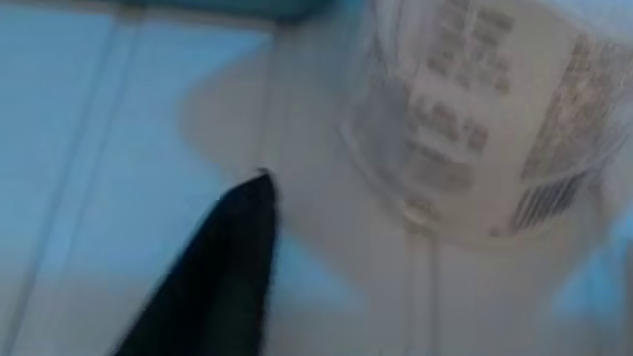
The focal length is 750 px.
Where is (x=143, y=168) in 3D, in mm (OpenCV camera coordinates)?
(-29, -1, 133)

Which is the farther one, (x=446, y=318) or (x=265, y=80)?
(x=265, y=80)

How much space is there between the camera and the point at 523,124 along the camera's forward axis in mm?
106

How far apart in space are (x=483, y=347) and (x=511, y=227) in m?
0.02

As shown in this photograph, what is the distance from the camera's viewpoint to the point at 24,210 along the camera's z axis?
0.418ft

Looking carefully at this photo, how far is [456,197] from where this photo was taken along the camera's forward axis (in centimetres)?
11.5

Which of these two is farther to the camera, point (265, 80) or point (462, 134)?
point (265, 80)

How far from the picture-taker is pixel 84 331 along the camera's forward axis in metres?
0.12

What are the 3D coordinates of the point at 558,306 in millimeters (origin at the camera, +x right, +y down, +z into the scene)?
(39, 21, 115)

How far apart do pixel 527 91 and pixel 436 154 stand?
17 millimetres

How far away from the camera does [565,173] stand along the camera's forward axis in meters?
0.11

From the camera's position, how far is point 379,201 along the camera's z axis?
0.13 m

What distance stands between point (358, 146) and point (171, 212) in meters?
0.03

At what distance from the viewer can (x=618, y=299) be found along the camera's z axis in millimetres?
117

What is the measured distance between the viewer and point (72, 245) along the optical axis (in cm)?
12.4

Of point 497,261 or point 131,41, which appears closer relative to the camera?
point 497,261

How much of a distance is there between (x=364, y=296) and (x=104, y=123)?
0.187ft
